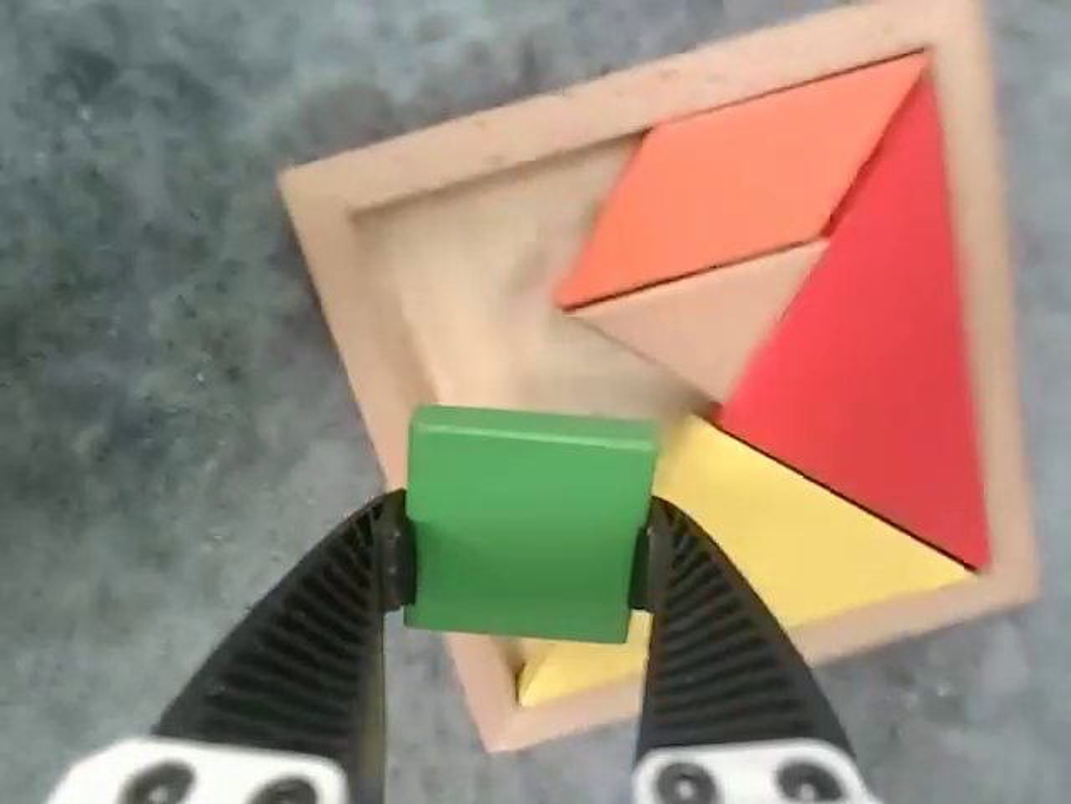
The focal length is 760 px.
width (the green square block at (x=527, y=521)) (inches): 1.4
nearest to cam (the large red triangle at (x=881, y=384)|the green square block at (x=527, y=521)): green square block
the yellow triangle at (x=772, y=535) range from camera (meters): 0.154
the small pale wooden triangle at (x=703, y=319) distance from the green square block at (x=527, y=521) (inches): 2.0
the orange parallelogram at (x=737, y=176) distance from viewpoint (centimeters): 13.2
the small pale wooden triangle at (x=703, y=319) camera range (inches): 5.5
